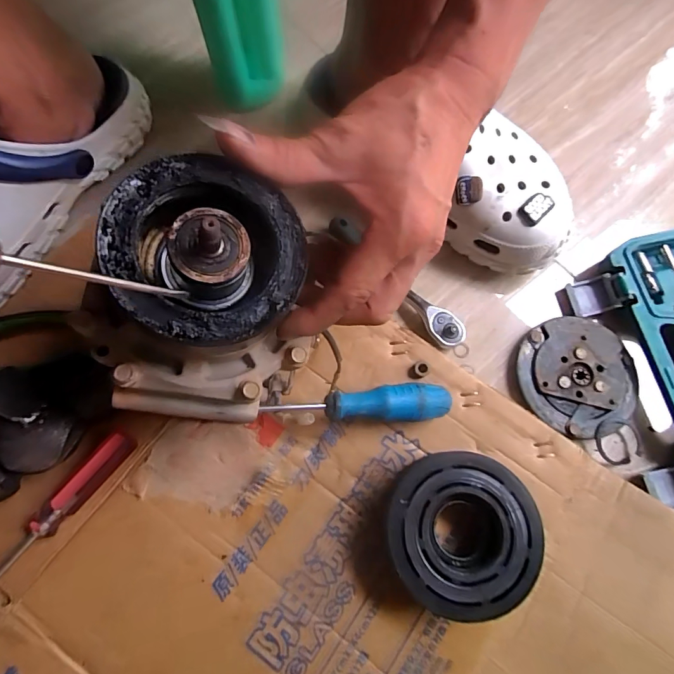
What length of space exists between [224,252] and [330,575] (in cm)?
24.3

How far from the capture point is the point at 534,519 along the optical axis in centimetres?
28.4

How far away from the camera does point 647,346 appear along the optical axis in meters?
0.350

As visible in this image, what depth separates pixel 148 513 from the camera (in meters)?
0.303

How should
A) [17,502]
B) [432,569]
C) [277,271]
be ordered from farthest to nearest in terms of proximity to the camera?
[17,502], [432,569], [277,271]

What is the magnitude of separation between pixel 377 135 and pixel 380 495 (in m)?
0.247

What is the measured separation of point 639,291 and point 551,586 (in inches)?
9.79

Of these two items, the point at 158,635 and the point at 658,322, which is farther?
the point at 658,322

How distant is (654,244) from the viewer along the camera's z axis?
0.373 m

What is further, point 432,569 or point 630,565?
point 630,565

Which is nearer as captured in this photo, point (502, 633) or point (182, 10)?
point (502, 633)

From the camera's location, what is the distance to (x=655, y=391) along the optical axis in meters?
0.404

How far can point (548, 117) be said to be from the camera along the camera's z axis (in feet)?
1.449

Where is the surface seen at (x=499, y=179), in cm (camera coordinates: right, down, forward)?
(13.3, -12.9, 34.4)

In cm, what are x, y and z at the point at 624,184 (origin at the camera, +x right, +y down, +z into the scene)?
(28.1, -14.9, 41.1)

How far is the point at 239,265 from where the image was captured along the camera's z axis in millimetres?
182

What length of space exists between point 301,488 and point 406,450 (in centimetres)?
8.6

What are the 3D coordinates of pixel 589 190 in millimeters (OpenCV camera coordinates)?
(248, -143, 412)

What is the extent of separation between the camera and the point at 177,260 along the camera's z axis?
0.574 feet

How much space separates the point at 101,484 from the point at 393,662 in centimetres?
24.0

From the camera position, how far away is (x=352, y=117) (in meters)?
0.196

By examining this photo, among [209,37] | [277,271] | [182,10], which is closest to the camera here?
[277,271]

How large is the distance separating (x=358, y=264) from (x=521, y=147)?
0.247m
